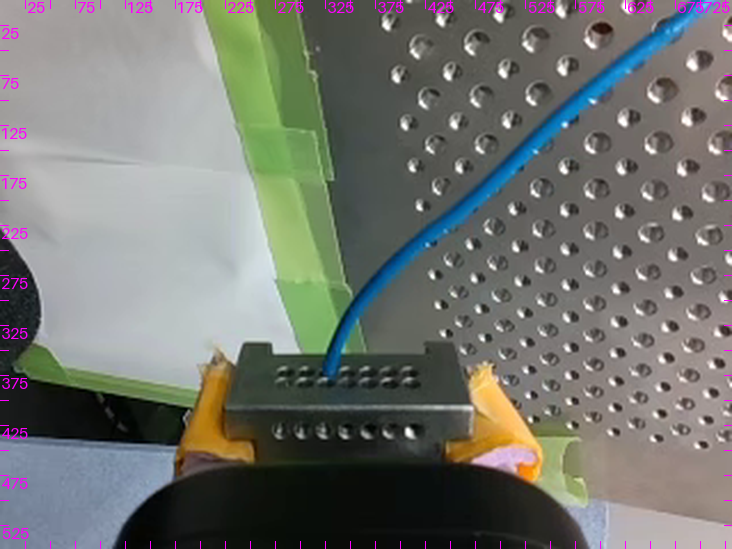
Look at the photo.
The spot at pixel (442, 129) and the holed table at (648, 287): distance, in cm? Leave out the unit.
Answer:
10.9
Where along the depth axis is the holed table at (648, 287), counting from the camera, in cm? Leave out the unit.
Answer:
29.4
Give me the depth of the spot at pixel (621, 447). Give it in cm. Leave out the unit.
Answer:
37.0
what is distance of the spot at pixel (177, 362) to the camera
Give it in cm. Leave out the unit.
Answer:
47.2
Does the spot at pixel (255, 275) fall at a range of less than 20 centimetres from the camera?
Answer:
No.
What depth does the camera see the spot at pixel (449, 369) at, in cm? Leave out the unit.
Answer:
12.5
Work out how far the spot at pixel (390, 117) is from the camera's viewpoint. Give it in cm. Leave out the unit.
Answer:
27.9
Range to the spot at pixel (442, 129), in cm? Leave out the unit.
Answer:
27.4
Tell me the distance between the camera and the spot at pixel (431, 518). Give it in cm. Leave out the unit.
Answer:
7.7
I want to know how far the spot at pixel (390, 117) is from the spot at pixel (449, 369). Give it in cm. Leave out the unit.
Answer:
17.4
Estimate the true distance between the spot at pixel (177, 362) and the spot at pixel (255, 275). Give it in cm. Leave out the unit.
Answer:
13.4
